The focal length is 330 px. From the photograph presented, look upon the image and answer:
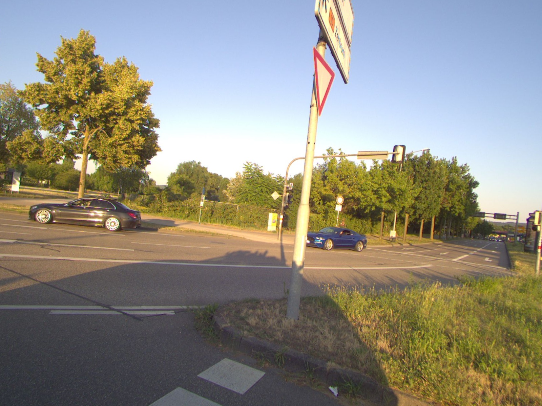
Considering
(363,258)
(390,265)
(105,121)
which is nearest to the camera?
(390,265)

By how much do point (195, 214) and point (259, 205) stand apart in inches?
235

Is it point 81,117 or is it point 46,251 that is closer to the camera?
point 46,251

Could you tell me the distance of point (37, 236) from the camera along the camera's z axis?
10404mm

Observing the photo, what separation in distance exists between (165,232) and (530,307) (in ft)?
52.5

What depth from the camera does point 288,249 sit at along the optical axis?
1671cm

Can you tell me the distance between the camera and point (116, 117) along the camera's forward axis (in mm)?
18268

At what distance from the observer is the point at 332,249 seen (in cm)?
1915

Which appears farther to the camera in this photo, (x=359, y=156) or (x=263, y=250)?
(x=359, y=156)

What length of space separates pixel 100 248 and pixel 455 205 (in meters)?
56.1

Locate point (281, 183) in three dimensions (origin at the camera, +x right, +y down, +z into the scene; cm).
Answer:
(100, -179, 3315)

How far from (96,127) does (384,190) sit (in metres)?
25.4

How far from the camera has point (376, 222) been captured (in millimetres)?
46912

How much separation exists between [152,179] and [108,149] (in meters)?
33.8

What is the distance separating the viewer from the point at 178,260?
9.25 m

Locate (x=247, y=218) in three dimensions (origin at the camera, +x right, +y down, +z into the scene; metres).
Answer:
(-2.11, 1.39, 30.00)

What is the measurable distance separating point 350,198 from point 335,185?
477 cm

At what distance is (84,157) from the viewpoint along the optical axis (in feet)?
65.1

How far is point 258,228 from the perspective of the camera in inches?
1072

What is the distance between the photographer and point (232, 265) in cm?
974

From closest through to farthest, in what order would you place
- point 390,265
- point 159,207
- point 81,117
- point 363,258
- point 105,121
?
point 390,265
point 363,258
point 105,121
point 81,117
point 159,207

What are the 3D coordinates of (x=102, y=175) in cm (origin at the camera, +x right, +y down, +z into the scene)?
(-2376, -370, 4666)

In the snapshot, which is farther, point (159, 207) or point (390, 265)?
point (159, 207)
